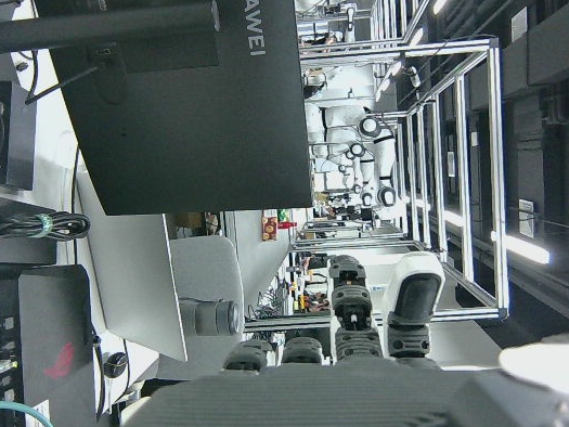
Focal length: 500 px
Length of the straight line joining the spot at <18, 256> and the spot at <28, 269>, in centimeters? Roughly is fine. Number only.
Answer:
5
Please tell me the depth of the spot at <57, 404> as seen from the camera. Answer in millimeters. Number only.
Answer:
701
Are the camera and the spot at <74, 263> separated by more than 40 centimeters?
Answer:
yes
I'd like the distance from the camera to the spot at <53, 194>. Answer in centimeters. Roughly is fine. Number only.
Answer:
81
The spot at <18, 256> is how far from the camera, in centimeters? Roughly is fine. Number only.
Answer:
72
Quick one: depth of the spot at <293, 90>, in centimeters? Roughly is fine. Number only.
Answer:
65
